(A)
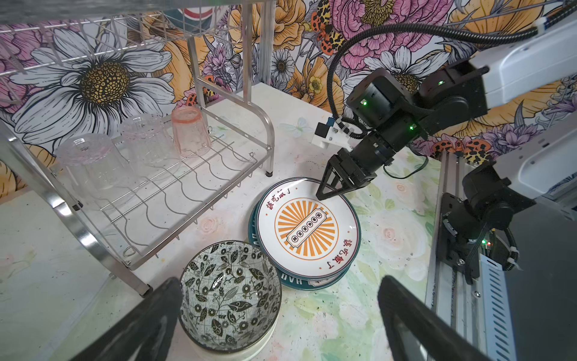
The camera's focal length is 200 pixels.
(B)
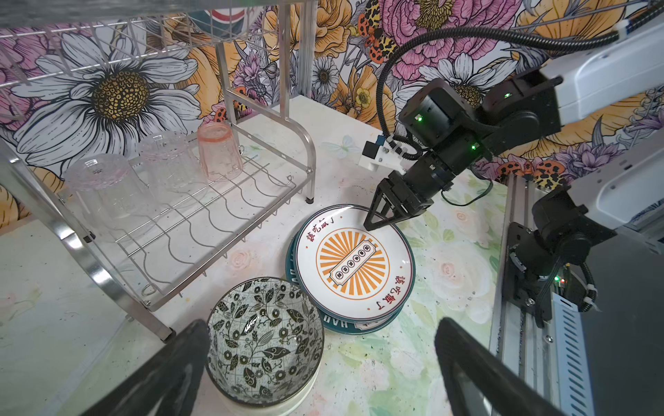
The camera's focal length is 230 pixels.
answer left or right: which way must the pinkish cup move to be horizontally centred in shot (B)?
right
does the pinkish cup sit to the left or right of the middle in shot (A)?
left
